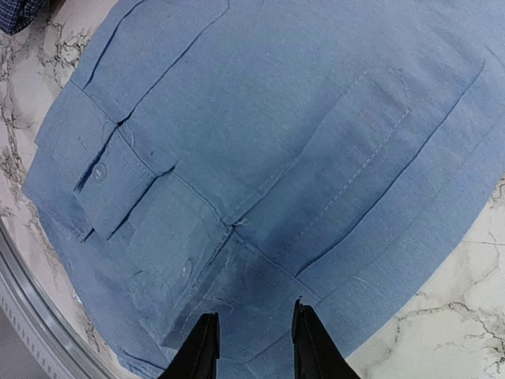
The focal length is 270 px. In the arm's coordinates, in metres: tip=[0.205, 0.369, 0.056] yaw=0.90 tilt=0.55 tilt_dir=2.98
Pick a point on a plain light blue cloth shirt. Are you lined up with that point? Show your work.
Plain light blue cloth shirt: at (245, 157)
Where the gripper would land: (268, 295)
Gap right in the image ≈ -0.011 m
Gap up in the image ≈ 0.068 m
Image right, in the arm's axes = (cos(yaw), sin(yaw)) = (cos(0.90), sin(0.90)) = (0.622, 0.783)
Image up, in the arm's axes = (-sin(yaw), cos(yaw)) = (-0.783, 0.622)
Move = gap right · image right + gap up · image up = -0.011 · (0.622, 0.783) + 0.068 · (-0.783, 0.622) = (-0.060, 0.034) m
New position = tip + move = (0.205, 0.369) + (-0.060, 0.034) = (0.145, 0.403) m
Length of the move = √((-0.060)² + 0.034²) = 0.069 m
Lined up (within 0.02 m)? 0.069 ≥ 0.02, so no
